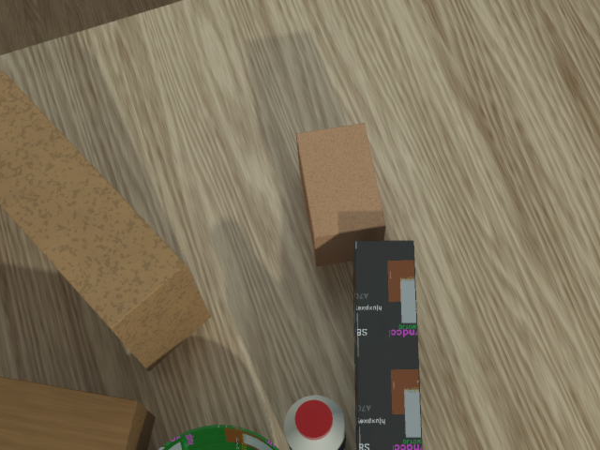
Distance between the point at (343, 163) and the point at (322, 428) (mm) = 251
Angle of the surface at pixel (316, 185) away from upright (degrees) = 90
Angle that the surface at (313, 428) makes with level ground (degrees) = 0
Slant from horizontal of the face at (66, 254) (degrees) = 0
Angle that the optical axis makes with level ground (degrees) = 69
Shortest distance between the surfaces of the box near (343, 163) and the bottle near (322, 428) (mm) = 141
